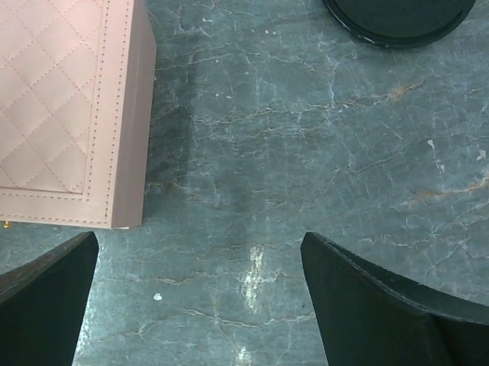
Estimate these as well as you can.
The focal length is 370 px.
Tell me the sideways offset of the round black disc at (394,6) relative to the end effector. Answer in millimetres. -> 183mm right
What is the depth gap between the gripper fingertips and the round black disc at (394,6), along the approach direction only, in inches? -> 10.6in
